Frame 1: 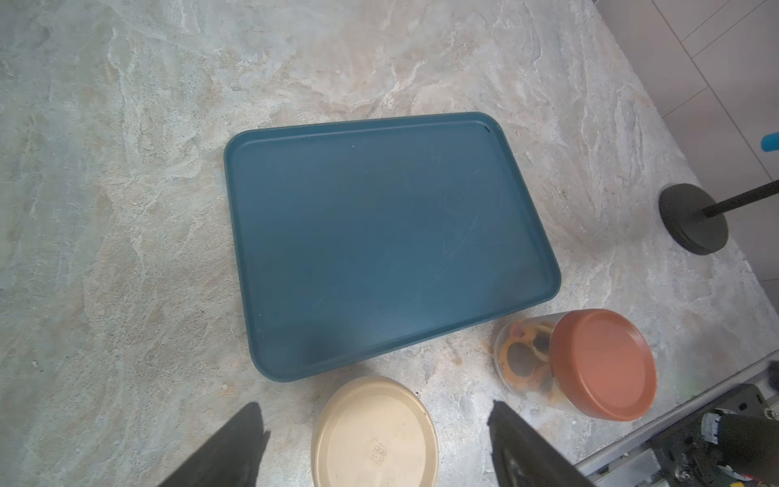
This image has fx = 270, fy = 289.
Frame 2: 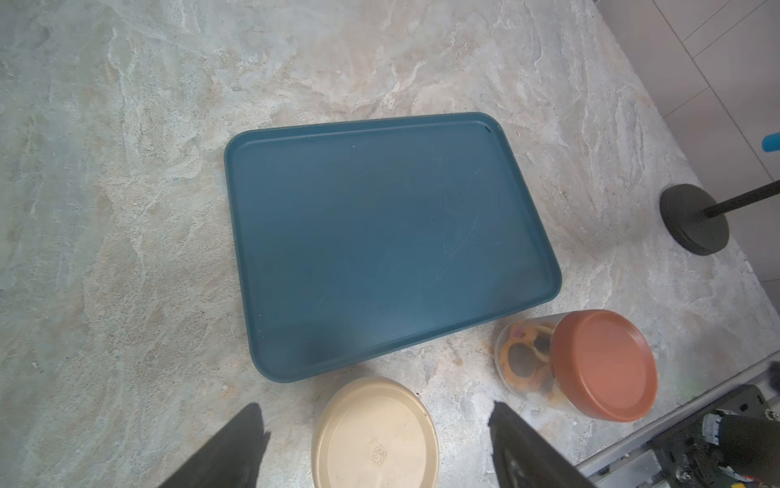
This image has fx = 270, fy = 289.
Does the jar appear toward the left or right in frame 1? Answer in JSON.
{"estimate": "right"}
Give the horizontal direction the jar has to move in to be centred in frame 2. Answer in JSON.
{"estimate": "left"}
